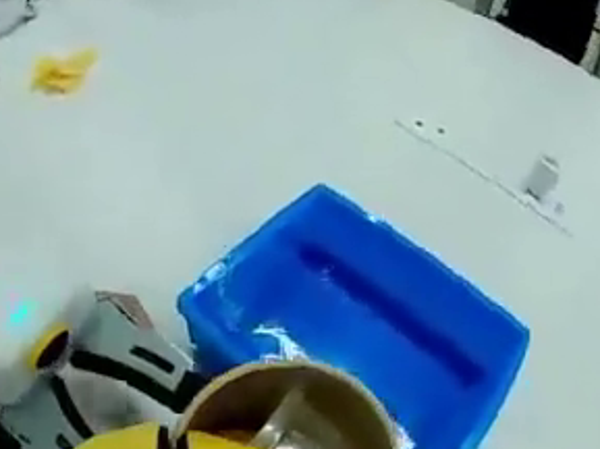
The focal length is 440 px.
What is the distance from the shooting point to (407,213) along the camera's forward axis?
476 millimetres

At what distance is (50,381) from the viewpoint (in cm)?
19.8

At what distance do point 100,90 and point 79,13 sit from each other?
0.366 m

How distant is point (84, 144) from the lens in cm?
50.2

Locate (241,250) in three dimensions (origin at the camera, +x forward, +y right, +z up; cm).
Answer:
(32.7, -4.3, -2.0)

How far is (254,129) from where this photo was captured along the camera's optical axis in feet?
1.786

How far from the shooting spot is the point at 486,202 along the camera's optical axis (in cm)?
50.1

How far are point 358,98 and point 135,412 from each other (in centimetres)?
49.8

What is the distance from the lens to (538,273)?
0.440 metres

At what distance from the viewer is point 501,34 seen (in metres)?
0.880

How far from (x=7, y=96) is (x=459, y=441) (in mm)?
743

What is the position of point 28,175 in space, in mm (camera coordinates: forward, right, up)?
(457, -328, 61)

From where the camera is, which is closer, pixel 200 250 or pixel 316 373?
pixel 316 373

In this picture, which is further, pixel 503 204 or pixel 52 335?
pixel 503 204

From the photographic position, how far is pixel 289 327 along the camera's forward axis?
1.207 feet

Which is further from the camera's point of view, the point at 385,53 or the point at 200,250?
the point at 385,53

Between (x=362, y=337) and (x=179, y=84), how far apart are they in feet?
1.459

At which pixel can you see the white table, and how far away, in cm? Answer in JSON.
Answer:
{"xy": [204, 111], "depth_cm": 56.3}
